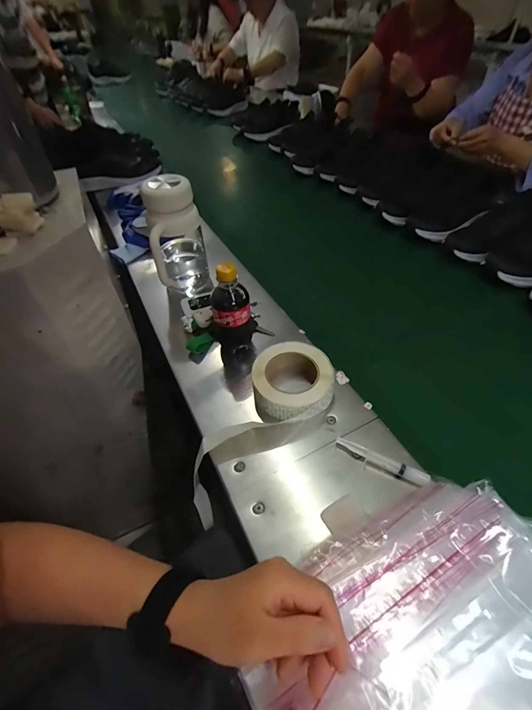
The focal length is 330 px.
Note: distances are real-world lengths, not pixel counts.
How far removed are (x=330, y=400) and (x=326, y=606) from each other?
0.985 feet

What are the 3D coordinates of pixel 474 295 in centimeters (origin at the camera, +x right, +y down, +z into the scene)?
(45.4, -13.0, 72.0)

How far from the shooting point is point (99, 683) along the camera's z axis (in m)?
0.336

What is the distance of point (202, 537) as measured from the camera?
45.9 cm

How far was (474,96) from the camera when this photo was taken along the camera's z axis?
1117 millimetres

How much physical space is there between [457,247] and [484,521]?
2.082 ft

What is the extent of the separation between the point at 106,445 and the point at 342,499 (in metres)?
0.629

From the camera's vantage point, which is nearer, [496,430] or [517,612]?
[517,612]

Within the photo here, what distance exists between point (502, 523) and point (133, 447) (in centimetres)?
78.9

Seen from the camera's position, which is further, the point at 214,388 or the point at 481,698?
the point at 214,388

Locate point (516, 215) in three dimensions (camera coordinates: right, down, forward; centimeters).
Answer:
(57.7, -32.2, 76.3)

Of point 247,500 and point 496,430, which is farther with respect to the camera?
point 496,430

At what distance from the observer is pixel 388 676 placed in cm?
26.6

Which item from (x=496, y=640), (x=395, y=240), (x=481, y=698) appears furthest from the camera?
(x=395, y=240)

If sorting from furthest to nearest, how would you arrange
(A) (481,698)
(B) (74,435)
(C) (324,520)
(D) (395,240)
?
(D) (395,240), (B) (74,435), (C) (324,520), (A) (481,698)

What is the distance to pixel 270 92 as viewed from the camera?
6.046 ft

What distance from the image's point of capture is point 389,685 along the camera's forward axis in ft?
0.860

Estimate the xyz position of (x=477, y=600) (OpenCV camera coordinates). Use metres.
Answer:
(0.186, 0.217, 0.292)

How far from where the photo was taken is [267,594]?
0.235m

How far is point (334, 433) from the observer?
1.546ft

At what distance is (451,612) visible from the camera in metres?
0.289

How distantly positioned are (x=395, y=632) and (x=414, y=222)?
82.5 cm

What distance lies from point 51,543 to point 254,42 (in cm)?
232.9
